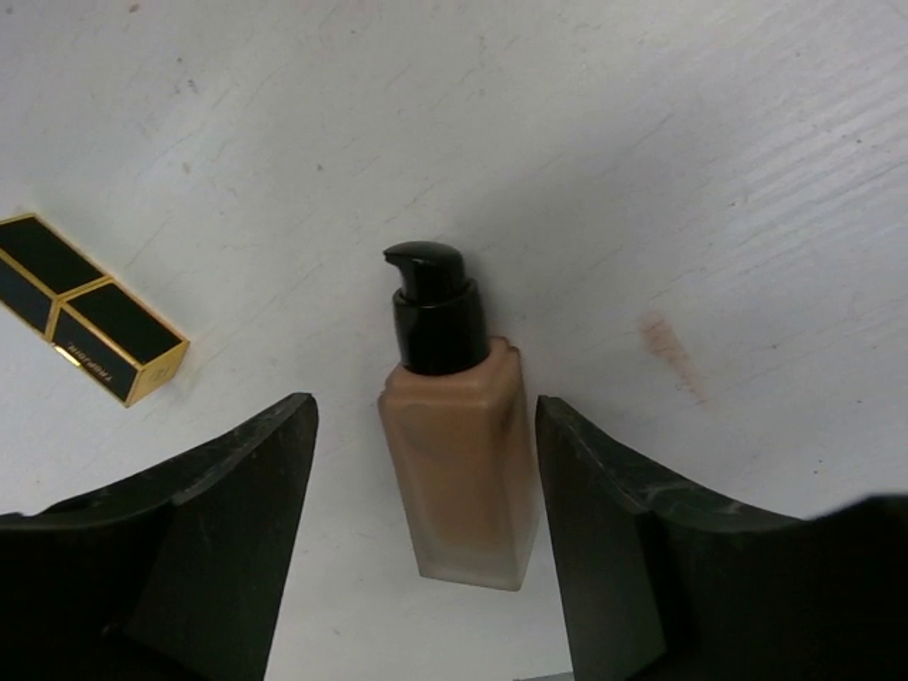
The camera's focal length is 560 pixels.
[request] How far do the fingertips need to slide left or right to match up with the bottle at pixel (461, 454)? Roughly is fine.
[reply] Roughly 1 centimetre right for the bottle at pixel (461, 454).
